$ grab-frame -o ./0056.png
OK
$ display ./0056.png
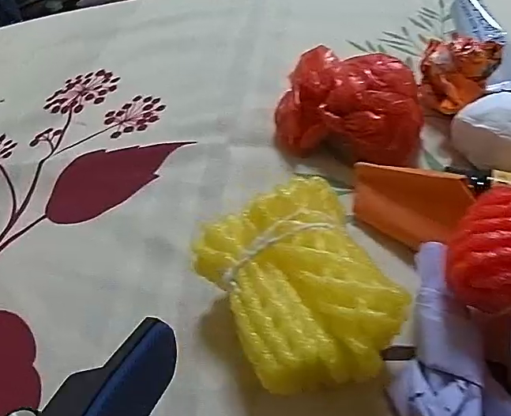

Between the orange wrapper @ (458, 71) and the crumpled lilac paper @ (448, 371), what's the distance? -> approximately 157 millimetres
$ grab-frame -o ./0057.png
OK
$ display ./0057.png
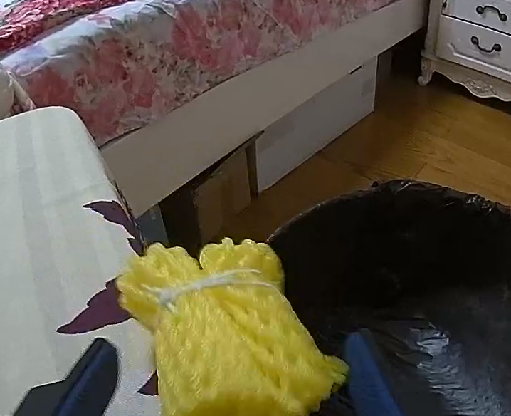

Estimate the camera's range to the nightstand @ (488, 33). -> approximately 1402 millimetres
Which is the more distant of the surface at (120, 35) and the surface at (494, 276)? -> the surface at (120, 35)
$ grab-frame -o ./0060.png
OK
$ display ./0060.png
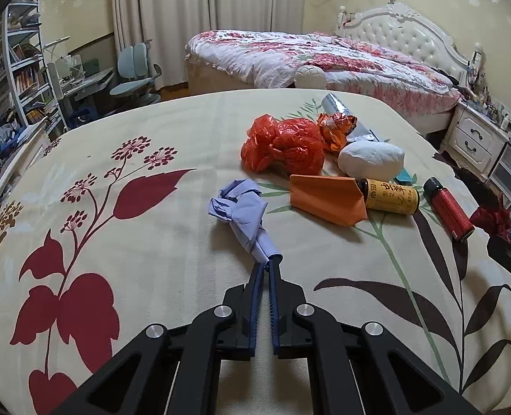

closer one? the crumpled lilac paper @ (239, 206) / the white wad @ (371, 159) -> the crumpled lilac paper
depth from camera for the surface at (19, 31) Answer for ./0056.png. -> approximately 447 millimetres
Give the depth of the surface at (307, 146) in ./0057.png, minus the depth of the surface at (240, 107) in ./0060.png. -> 985 millimetres
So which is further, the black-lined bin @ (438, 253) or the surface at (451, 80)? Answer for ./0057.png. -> the surface at (451, 80)
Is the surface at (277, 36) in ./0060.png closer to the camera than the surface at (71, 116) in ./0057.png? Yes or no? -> no
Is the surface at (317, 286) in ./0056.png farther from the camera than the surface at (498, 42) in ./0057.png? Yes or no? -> no
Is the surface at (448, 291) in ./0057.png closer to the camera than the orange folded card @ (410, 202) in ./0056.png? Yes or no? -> no
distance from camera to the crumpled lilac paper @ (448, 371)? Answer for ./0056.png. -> approximately 135 millimetres
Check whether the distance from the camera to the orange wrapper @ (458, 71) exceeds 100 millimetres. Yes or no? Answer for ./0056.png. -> yes
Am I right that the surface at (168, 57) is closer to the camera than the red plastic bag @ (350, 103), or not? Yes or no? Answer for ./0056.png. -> no
